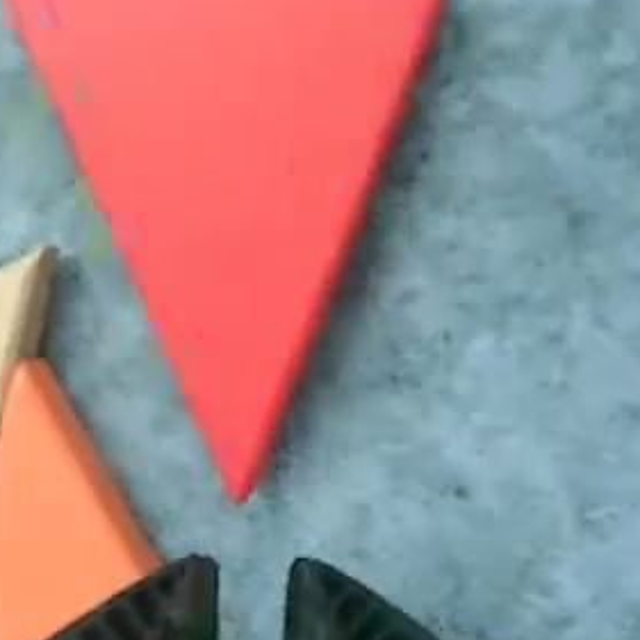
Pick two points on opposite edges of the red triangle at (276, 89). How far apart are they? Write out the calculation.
Actual span ≈ 4.7 cm
Edge pixels: (84, 177), (441, 15)
Span in pixels = √((441 − 84)² + (177 − 15)²) = 392 px
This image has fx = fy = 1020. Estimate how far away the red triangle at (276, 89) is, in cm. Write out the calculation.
Distance = focal length × actual span / span in pixels = 1020 × 4.7 / 392 = 12.2 cm
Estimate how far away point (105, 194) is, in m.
0.13
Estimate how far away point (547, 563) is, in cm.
13.6
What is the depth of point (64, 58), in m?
0.12
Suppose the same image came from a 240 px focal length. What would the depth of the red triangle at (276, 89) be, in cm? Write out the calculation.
Distance = focal length × actual span / span in pixels = 240 × 4.7 / 392 = 2.9 cm
